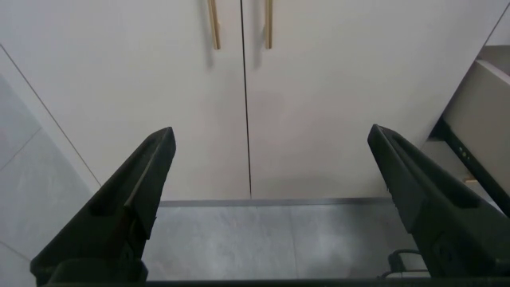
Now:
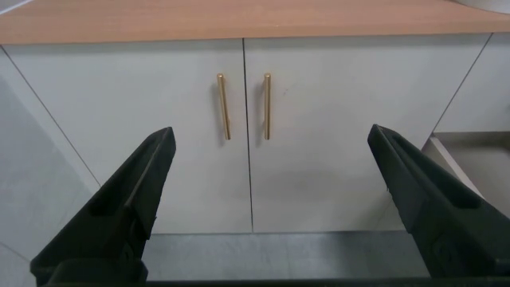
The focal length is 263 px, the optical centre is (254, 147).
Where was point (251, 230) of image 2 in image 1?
[249, 197]
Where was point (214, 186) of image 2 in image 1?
[203, 131]
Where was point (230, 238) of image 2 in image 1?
[225, 210]
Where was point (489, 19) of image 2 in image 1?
out of view
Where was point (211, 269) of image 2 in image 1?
[203, 243]
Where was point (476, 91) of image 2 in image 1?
out of view
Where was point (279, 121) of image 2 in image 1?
[283, 26]
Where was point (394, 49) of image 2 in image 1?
out of view
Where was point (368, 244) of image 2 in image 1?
[384, 215]
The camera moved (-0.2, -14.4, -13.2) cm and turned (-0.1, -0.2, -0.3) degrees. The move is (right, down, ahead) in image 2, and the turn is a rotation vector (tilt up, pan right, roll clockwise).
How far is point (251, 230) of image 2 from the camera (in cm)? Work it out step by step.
Same point in image 1: (249, 197)
Lens distortion: small
Corrected for the turn = (249, 197) rotated by (0.1, 0.2, 0.3) degrees = (250, 196)
Parallax in y = 196 − 230 = -34 px
Pixels from centre = 196 − 147 = 49 px
Depth = (focal length × move down − pixels from centre × move ahead) ÷ parallax = (263 × (-14.4) − 49 × (-13.2)) ÷ (-34) = (-3787.2 − (-646.8)) ÷ (-34) = -3140.4 ÷ (-34) = 92.4 cm
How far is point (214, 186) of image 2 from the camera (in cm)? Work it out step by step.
Same point in image 1: (203, 131)
Lens distortion: small
Corrected for the turn = (203, 131) rotated by (0.1, 0.2, 0.3) degrees = (204, 130)
Parallax in y = 130 − 186 = -56 px
Pixels from centre = 130 − 147 = -17 px
Depth = (focal length × move down − pixels from centre × move ahead) ÷ parallax = (263 × (-14.4) − (-17) × (-13.2)) ÷ (-56) = (-3787.2 − 224.4) ÷ (-56) = -4011.6 ÷ (-56) = 71.6 cm
